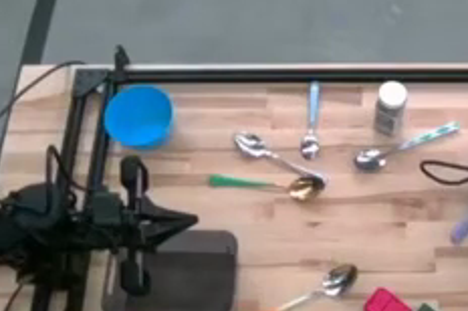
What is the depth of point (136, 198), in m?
0.891
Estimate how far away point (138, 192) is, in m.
0.900
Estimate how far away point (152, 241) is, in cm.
89.0
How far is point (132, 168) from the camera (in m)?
0.884
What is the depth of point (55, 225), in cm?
80.6
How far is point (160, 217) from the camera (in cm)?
88.0
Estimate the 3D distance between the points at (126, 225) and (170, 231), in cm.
6.4
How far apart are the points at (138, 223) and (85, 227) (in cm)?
6.8
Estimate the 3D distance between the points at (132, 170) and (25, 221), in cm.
15.4
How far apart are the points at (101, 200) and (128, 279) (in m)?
0.108
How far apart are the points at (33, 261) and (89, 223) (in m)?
0.119
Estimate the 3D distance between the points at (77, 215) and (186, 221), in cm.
14.5
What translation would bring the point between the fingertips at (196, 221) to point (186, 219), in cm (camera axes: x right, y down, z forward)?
-1.3, -0.3, -0.7
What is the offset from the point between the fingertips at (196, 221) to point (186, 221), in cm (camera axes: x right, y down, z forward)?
-1.2, -0.1, -0.8
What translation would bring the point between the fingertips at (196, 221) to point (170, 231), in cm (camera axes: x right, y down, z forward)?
-3.2, 1.2, -1.7
